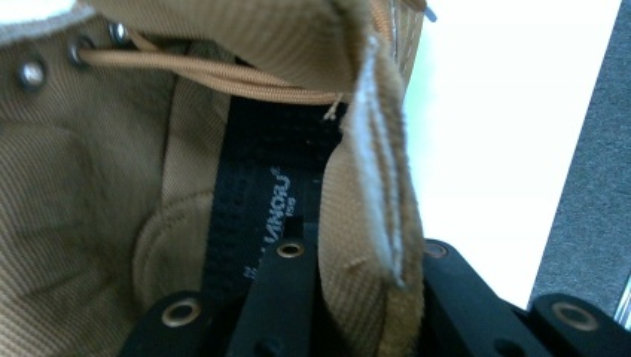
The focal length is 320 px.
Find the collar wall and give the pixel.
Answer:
(365, 194)

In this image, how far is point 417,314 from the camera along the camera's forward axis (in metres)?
0.063

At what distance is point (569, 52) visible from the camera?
7.37 inches

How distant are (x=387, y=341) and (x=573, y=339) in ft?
0.101

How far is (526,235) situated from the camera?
0.201 metres

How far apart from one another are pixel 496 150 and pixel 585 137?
0.169 feet

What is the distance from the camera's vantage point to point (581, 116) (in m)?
0.191

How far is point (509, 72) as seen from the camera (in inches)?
7.52

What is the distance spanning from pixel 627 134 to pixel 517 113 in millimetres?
64

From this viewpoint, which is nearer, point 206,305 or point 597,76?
point 206,305

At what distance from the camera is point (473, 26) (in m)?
0.190

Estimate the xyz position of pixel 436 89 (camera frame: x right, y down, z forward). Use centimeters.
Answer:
(7.4, -5.4, 19.7)

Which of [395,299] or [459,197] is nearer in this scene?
[395,299]

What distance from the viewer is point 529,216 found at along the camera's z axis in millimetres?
200

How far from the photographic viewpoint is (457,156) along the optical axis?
200 millimetres

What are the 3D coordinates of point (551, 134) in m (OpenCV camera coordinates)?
(0.142, -0.026, 0.193)

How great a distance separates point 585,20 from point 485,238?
140 millimetres
